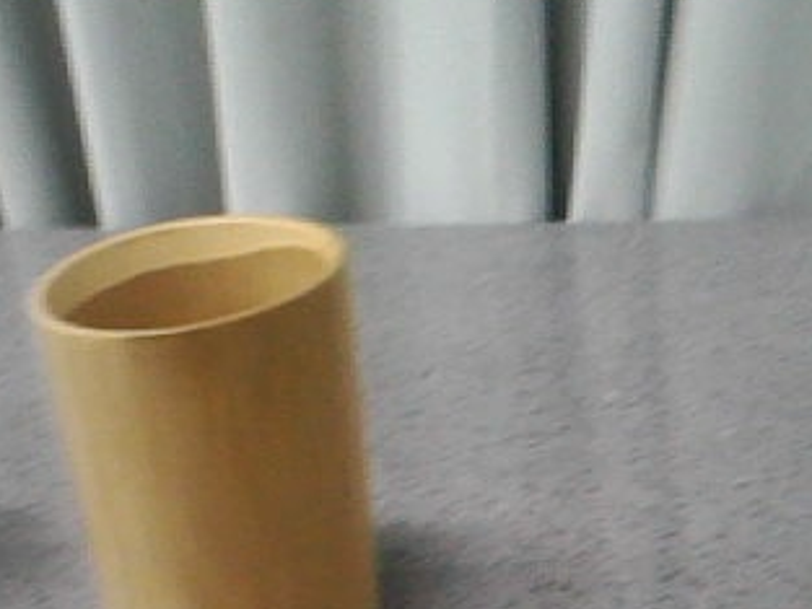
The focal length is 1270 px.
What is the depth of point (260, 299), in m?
0.367
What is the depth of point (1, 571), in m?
0.449
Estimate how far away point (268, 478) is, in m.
0.317
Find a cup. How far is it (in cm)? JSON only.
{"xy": [193, 335], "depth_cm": 29.6}
